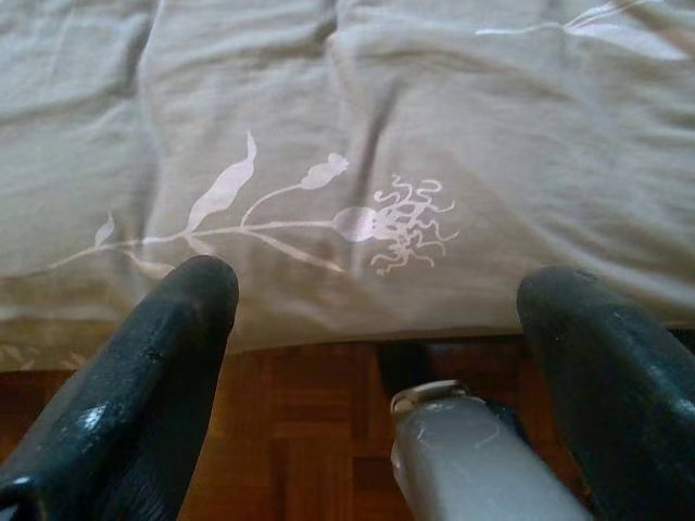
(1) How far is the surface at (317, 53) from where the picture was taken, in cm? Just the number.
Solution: 27.8
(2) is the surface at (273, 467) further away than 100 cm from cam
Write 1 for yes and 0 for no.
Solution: 0
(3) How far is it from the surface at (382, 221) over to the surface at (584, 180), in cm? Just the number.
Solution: 11.8
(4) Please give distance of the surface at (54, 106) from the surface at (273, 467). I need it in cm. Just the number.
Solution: 59.4
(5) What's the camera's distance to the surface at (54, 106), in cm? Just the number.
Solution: 29.0
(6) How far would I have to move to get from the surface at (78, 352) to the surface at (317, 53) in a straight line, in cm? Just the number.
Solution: 26.9
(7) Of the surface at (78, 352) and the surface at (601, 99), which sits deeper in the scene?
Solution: surface at (78, 352)
